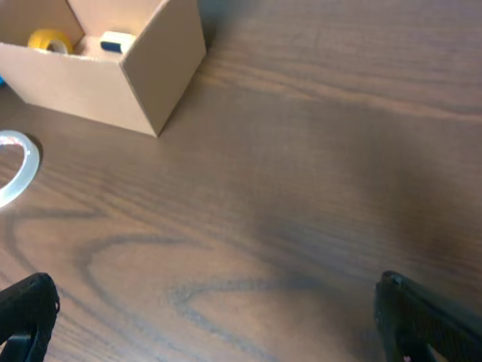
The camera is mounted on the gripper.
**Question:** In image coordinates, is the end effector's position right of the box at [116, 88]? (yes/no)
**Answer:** Yes.

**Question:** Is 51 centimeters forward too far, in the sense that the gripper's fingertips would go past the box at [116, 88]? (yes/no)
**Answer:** Yes.

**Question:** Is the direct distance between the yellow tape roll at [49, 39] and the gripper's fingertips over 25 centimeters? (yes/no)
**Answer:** Yes.

